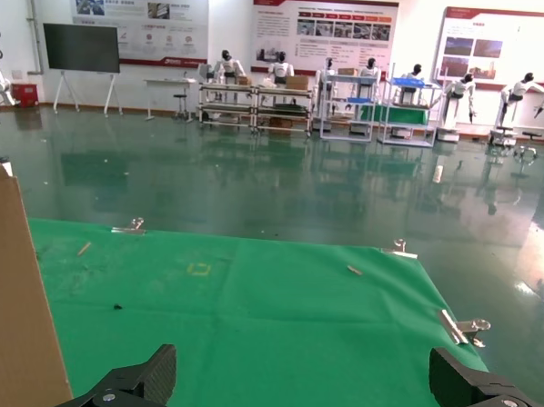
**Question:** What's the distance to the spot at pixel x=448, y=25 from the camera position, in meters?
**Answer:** approximately 4.867 meters

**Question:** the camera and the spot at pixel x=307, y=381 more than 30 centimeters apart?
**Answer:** yes

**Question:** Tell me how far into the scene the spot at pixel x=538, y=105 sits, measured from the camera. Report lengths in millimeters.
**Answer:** approximately 4984 millimeters

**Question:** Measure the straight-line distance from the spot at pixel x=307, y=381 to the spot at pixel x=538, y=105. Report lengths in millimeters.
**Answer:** approximately 6151 millimeters

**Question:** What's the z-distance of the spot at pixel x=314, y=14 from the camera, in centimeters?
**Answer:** approximately 513.1 centimeters

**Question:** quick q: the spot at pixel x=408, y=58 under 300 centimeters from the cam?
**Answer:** no

